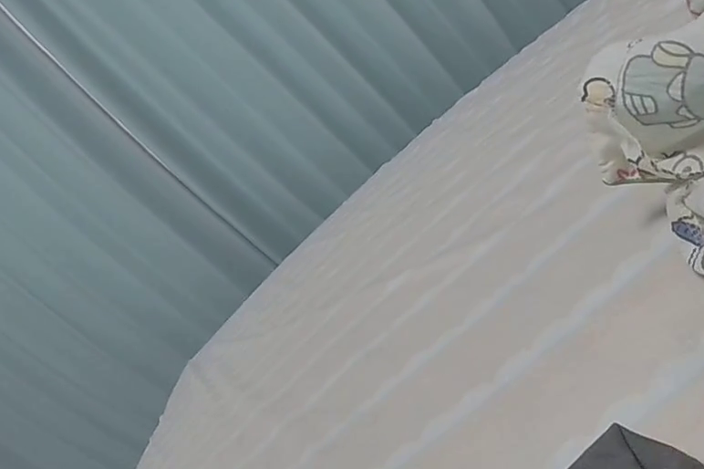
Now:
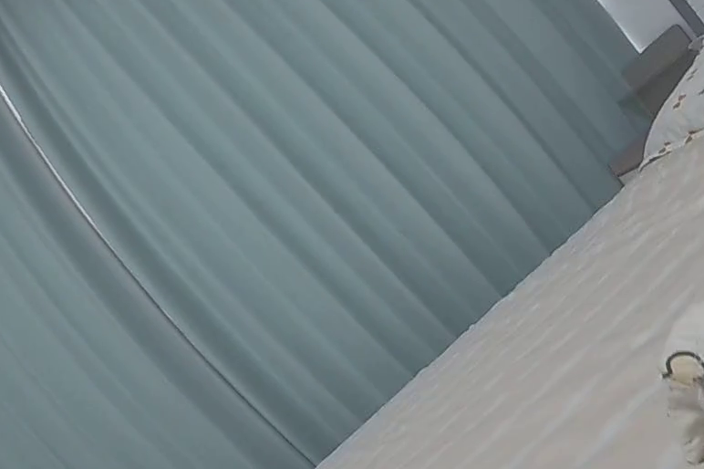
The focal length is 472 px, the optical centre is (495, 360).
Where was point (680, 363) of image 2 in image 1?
[594, 87]
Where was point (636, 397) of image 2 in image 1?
[579, 162]
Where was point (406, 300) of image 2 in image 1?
[368, 97]
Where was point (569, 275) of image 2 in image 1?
[534, 69]
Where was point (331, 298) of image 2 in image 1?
[291, 97]
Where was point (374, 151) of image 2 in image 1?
out of view
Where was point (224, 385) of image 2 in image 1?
[185, 192]
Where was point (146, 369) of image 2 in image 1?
[104, 185]
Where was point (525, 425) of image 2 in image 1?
[479, 194]
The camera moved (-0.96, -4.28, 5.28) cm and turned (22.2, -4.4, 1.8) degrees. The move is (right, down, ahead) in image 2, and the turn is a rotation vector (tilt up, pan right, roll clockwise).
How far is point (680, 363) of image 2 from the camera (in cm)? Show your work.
Match in image 1: (594, 87)
Lens distortion: too large to triangulate
Estimated depth ≈ 16.0 cm
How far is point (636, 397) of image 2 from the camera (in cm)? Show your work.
Match in image 1: (579, 162)
Lens distortion: too large to triangulate
Estimated depth ≈ 34.9 cm
